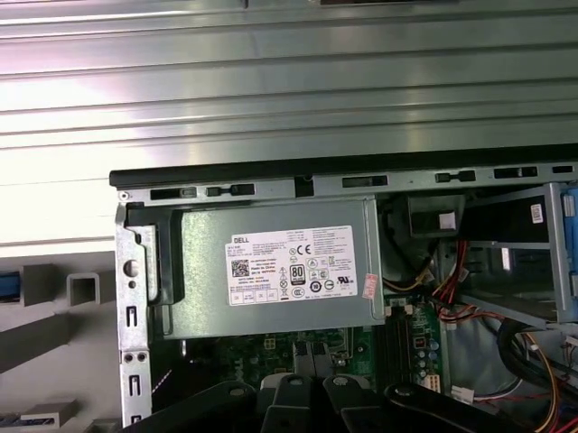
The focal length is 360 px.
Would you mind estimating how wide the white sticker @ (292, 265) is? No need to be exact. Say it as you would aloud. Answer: four centimetres
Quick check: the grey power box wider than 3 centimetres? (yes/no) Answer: yes
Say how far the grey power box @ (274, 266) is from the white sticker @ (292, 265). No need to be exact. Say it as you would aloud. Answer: one centimetre
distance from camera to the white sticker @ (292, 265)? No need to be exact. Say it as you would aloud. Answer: twenty-two centimetres
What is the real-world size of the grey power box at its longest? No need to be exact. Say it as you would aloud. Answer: twelve centimetres
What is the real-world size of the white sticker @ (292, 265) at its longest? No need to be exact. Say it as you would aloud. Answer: eight centimetres
